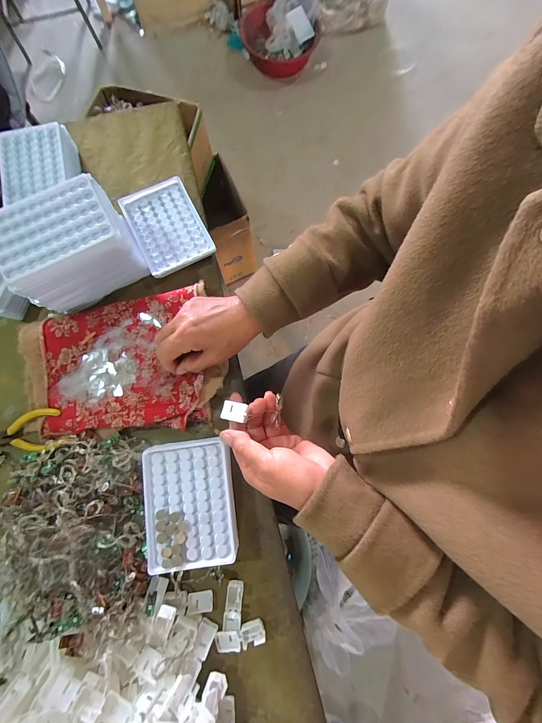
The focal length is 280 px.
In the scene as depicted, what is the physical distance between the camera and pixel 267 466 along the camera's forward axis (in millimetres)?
257

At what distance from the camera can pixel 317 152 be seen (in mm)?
1217

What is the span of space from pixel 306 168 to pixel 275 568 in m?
1.391

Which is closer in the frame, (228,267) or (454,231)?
(454,231)

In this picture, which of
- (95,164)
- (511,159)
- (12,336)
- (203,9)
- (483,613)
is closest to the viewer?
(511,159)

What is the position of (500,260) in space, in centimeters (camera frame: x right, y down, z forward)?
(10.3, -4.5, 12.7)

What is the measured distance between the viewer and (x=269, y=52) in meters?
1.282

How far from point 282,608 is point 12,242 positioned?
496mm

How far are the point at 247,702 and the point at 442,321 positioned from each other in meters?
0.434

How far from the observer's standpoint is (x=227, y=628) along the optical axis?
31.2 centimetres

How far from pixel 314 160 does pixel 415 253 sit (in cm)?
129.0

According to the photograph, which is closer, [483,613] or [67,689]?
[483,613]

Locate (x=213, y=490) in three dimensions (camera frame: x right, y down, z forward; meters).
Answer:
(-0.065, 0.145, 0.320)

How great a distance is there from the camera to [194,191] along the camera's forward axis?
422 millimetres

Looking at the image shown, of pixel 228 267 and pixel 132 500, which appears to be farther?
pixel 228 267

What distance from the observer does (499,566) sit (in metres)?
0.164

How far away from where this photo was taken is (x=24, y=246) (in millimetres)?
298

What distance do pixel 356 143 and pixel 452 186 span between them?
1.379 metres

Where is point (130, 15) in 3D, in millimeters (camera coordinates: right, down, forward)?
(-681, -1675, 1375)

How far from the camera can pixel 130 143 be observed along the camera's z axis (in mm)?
434

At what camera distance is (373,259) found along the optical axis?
31.9cm

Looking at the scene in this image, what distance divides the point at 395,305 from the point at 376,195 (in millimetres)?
162

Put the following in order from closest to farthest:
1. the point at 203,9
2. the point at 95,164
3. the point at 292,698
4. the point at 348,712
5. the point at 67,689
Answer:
1. the point at 67,689
2. the point at 292,698
3. the point at 95,164
4. the point at 348,712
5. the point at 203,9
